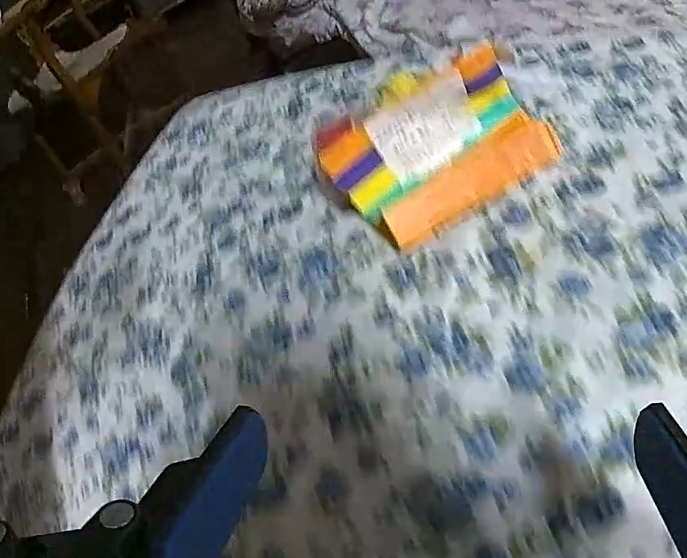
Query: How much distance lies between the surface at (x=214, y=23) and the striped pack at (x=439, y=139), point to point, in centimetres? Round it. Digits only.
Result: 257
Query: Let me know the depth of the striped pack at (x=439, y=139). Use centimetres. Round it. Digits only.
Result: 24
Query: what depth is the surface at (x=454, y=480) at
Use centimetres. Round it. Digits only.
Result: 16
Query: Looking at this photo, is the surface at (x=161, y=126) or the surface at (x=214, y=23) farther from where the picture was taken?
Result: surface at (x=214, y=23)
Query: Now find how far the surface at (x=308, y=59) is from the surface at (x=267, y=35). Use centimetres. Round it. Digits only.
Result: 35
